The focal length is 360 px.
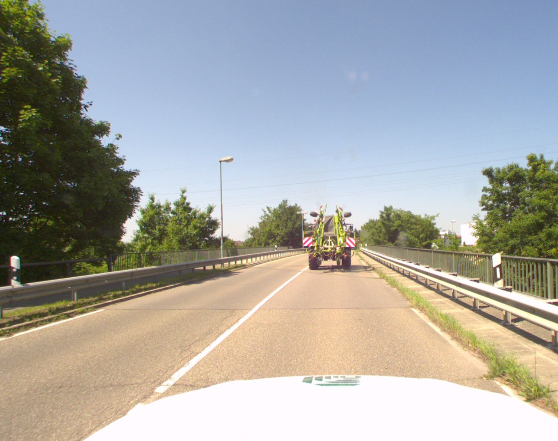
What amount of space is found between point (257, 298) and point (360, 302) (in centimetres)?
295

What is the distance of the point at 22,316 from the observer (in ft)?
26.5

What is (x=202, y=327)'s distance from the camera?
6.84 metres

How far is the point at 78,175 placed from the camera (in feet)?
47.9

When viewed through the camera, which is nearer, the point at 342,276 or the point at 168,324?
the point at 168,324

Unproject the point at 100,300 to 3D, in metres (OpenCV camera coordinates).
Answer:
(-4.41, 2.02, 9.70)

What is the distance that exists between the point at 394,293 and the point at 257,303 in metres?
3.91

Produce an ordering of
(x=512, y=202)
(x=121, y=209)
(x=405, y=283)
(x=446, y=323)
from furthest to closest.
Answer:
(x=512, y=202) > (x=121, y=209) > (x=405, y=283) > (x=446, y=323)

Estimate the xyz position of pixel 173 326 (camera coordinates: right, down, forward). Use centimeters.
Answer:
(-192, 199, 700)

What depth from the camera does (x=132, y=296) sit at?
10.6 m

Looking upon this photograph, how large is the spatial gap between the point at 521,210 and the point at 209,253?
27.1 m

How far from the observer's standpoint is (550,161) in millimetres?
28819

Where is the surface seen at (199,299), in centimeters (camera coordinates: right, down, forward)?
(-211, 216, 1021)

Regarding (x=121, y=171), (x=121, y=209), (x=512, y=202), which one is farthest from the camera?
(x=512, y=202)

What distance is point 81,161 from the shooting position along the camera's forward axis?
46.6 feet

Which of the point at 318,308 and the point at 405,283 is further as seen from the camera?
the point at 405,283

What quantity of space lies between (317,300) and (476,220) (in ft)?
97.1

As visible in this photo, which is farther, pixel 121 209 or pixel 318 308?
pixel 121 209

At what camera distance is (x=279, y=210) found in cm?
7485

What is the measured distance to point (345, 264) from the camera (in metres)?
18.5

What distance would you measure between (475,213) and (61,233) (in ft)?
106

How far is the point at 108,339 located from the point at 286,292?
5637mm

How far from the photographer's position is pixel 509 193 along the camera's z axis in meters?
29.3
